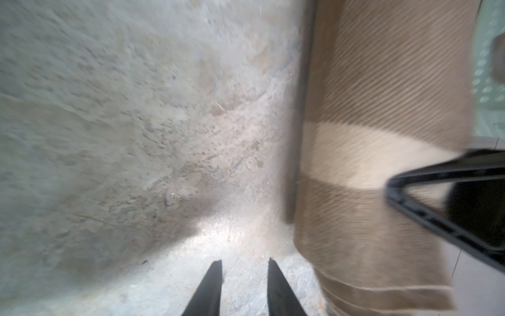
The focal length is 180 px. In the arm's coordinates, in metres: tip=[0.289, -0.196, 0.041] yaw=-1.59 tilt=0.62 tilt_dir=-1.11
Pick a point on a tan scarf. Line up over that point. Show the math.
Tan scarf: pixel (390, 104)
Where the gripper would land: (225, 237)
Error right in the image ≈ 0.067 m
Error up in the image ≈ 0.077 m
Image right, in the arm's axes = (cos(yaw), sin(yaw)) = (cos(-1.59), sin(-1.59)) = (-0.019, -1.000)
Image up, in the arm's axes = (-sin(yaw), cos(yaw)) = (1.000, -0.019)
Move = error right × image right + error up × image up = 0.067 × (-0.019, -1.000) + 0.077 × (1.000, -0.019) = (0.076, -0.068) m
Goal = tip + move = (0.289, -0.196) + (0.076, -0.068) = (0.365, -0.264) m
Distance to move = √(0.076² + (-0.068)²) = 0.102 m
Lined up before the move (within 0.02 m)? 0.102 ≥ 0.02, so no
